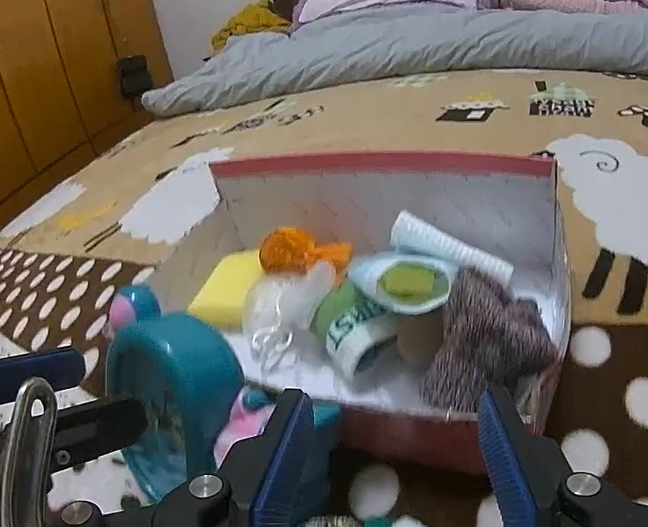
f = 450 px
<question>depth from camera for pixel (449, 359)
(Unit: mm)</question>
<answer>The depth of pixel (449, 359) is 191 mm.</answer>
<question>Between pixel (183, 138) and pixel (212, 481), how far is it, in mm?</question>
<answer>As the crow flies, pixel (212, 481) to pixel (183, 138) is 984 mm.</answer>
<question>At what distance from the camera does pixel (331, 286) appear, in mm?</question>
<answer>In this image, the depth of pixel (331, 286) is roughly 274 mm.</answer>
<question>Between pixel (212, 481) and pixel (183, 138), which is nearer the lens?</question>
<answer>Looking at pixel (183, 138) and pixel (212, 481), the camera sits closer to pixel (212, 481).</answer>
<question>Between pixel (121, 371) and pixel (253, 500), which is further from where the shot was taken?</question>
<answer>Comparing pixel (253, 500) with pixel (121, 371), the object at greater depth is pixel (121, 371).</answer>
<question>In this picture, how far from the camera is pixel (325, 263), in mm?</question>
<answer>The z-distance from the camera to pixel (325, 263) is 277 mm.</answer>
